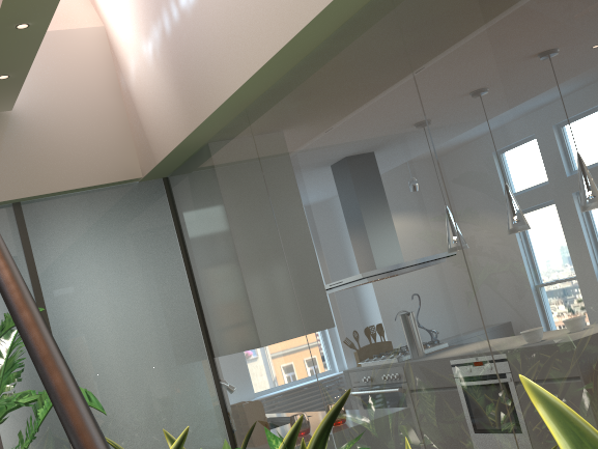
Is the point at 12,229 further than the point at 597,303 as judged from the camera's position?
Yes

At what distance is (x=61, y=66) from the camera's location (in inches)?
185

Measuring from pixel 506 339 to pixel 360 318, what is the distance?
816 millimetres

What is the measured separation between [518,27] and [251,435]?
267cm

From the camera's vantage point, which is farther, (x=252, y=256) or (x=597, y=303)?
(x=252, y=256)

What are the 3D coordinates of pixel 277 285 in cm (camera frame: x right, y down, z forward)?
(-9, 26, 389)

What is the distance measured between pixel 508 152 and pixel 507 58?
0.25m

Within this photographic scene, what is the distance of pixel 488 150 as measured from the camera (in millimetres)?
2490

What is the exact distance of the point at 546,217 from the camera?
2335mm

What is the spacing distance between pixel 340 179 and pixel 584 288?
1.17 meters

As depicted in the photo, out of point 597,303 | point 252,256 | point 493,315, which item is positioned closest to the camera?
point 597,303

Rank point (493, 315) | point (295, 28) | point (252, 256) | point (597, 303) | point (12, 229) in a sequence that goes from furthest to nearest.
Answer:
point (12, 229)
point (252, 256)
point (295, 28)
point (493, 315)
point (597, 303)

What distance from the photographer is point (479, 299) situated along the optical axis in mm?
2655

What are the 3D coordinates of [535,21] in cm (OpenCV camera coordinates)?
(58, -50, 224)

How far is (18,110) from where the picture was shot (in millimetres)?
4555

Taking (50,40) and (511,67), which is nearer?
(511,67)

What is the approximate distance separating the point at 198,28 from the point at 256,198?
0.74 m

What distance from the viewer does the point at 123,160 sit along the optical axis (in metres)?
4.73

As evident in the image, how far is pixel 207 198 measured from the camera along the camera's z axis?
441 centimetres

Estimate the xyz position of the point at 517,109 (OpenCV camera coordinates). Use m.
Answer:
(0.56, -0.30, 2.35)

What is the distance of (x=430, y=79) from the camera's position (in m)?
2.66

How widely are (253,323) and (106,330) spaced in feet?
2.80

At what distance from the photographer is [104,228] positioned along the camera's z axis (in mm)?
4703
